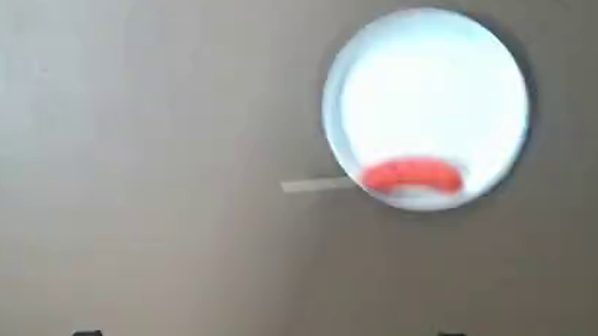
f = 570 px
From this photo, how wide is the plate near (x=425, y=89) in meters? Reply in plain English.
For the plate near (x=425, y=89), the width is 0.192 metres.
At what distance from the camera does the plate near (x=425, y=89) appear in meters? Reply in plain English.
The range from the camera to the plate near (x=425, y=89) is 0.532 metres.
